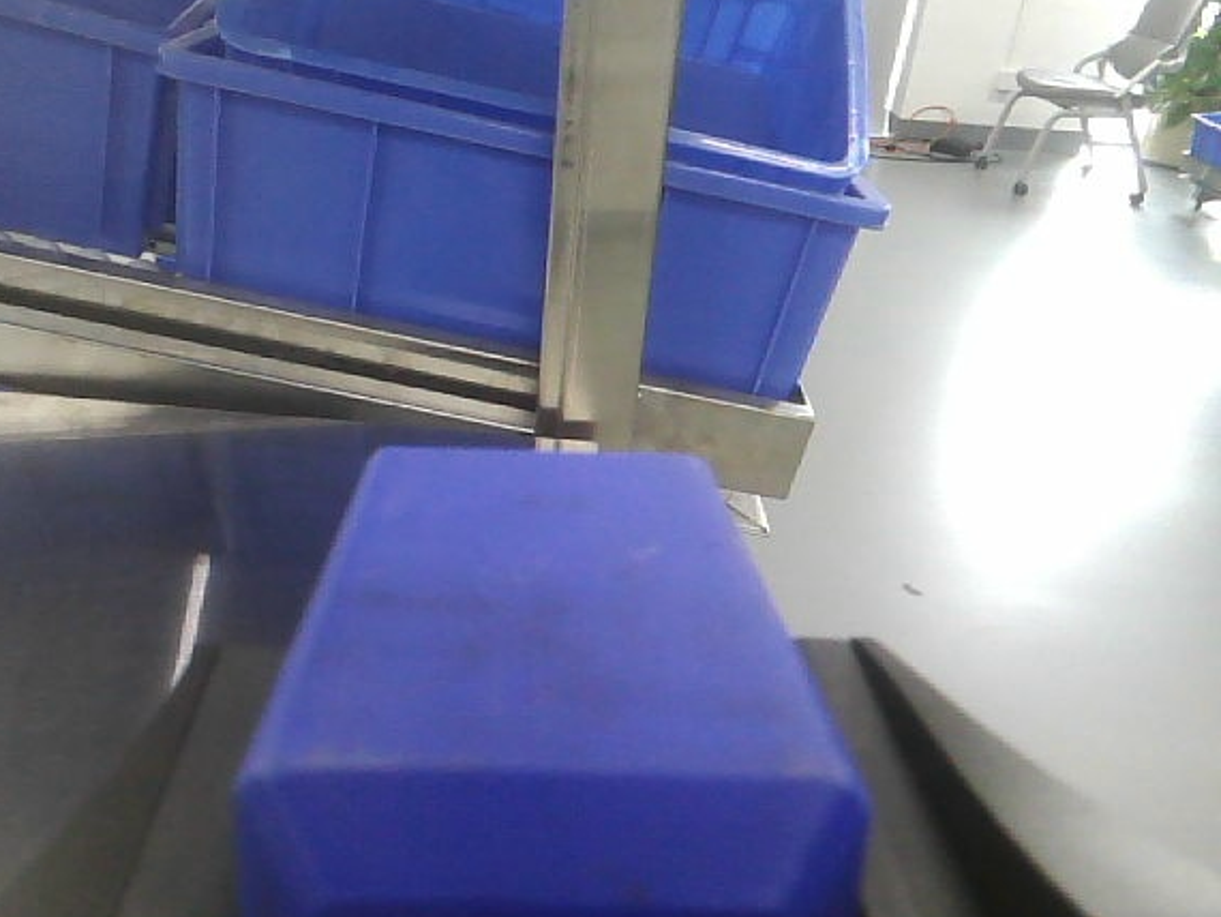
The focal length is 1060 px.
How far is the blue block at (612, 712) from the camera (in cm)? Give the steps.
Real size ≈ 4.0 cm
Endpoints: (266, 712), (823, 712)
Apparent size = 823 - 266 = 557 px
Distance = focal length · real size / apparent size = 1060 · 4.0 / 557 = 7.6 cm
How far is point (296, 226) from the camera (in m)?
0.71
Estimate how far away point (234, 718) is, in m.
0.09
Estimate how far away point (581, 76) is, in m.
0.59
